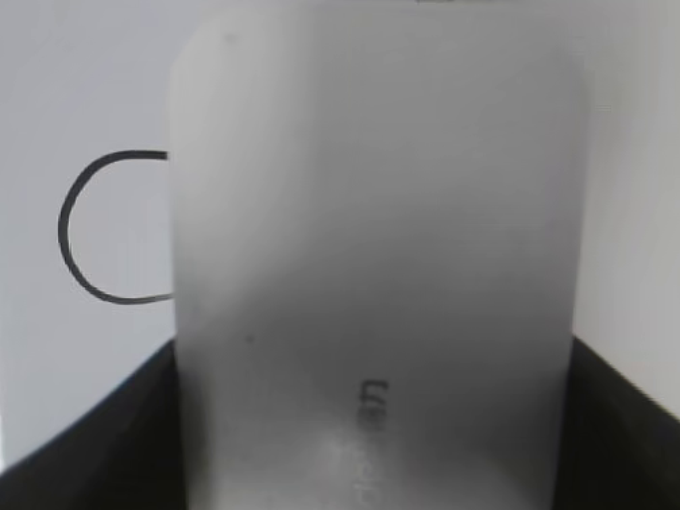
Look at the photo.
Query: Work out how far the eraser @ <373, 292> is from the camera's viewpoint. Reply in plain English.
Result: Roughly 3.8 inches.
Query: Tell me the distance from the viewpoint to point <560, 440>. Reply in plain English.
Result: Looks like 4.1 inches.
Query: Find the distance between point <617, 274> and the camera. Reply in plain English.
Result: Depth: 10.2 inches.
